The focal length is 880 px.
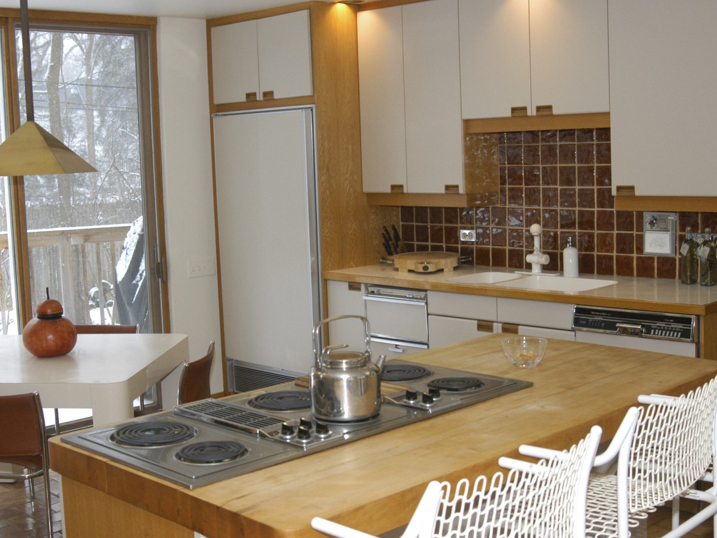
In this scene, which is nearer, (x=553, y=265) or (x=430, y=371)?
(x=430, y=371)

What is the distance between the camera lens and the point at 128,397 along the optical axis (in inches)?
133

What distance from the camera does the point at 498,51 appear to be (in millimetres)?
4729

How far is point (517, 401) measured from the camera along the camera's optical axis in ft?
8.30

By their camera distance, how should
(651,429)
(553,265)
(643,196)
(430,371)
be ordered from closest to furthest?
1. (651,429)
2. (430,371)
3. (643,196)
4. (553,265)

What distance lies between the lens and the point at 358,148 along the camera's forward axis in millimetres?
5463

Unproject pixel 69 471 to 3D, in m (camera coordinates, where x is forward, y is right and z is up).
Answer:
(2.29, -0.75, -0.53)

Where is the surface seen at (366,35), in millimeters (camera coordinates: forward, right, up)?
(5359, 50, 1424)

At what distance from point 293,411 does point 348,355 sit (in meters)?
0.28

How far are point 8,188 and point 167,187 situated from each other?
96 centimetres

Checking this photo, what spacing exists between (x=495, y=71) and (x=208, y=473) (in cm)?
335

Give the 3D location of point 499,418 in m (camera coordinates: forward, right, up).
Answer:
(2.36, 0.38, -0.40)

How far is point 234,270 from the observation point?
574 centimetres

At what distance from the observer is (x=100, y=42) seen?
5450 millimetres

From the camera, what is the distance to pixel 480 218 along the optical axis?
5.42 metres

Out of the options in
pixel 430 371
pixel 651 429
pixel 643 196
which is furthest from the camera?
pixel 643 196

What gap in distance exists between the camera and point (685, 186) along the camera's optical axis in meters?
4.10

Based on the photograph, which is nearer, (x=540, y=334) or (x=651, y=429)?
(x=651, y=429)

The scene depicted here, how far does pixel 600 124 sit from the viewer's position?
14.5 feet

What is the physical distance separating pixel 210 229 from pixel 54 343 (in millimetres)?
2054

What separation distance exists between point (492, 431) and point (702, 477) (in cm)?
73

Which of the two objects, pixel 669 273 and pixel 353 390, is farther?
pixel 669 273

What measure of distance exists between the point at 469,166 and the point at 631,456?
3014 mm
